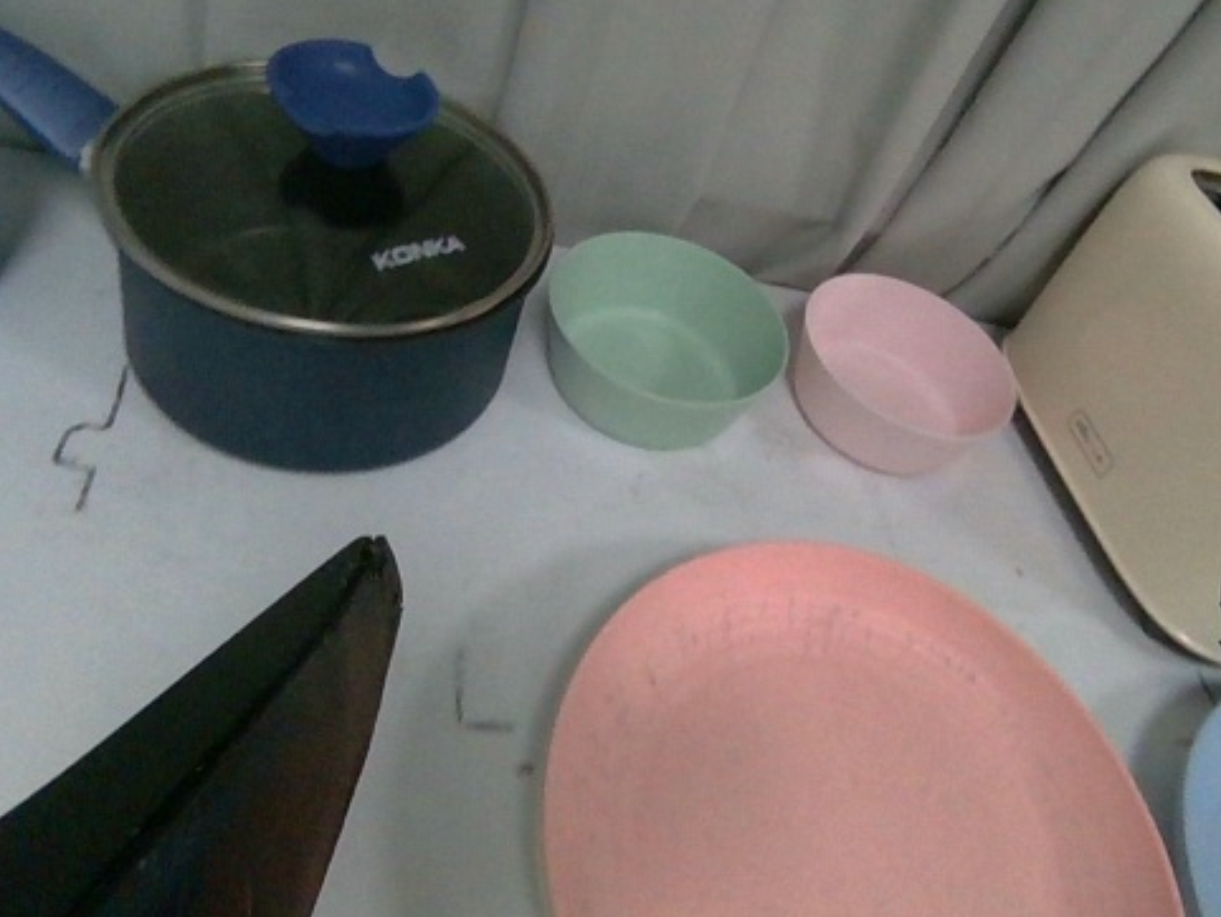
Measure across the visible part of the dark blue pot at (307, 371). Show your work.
Actual size ≈ 14.1 cm
Opposite edges: (158, 404), (231, 65)
Apparent size = √((231 − 158)² + (404 − 65)²) = 347 px
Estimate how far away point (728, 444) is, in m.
0.492
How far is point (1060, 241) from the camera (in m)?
0.572
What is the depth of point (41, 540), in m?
0.346
